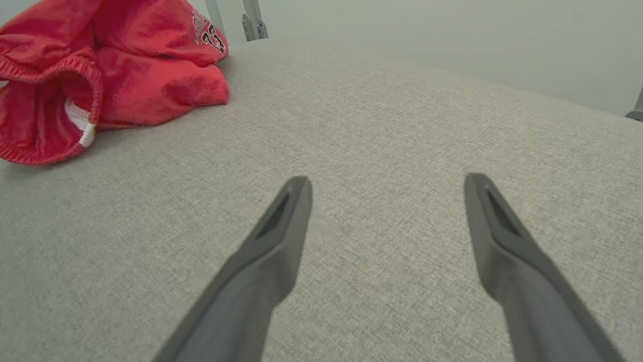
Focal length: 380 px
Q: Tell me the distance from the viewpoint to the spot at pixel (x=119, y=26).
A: 0.363 meters, roughly.
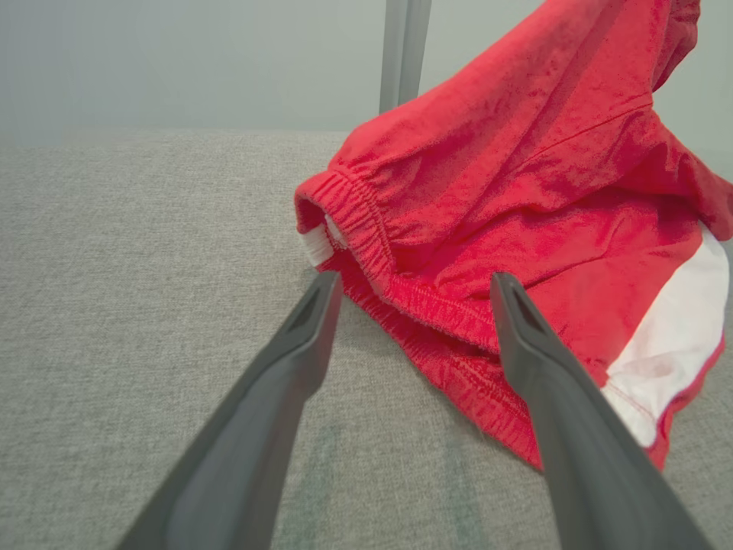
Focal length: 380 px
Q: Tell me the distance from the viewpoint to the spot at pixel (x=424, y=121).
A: 0.163 meters, roughly.
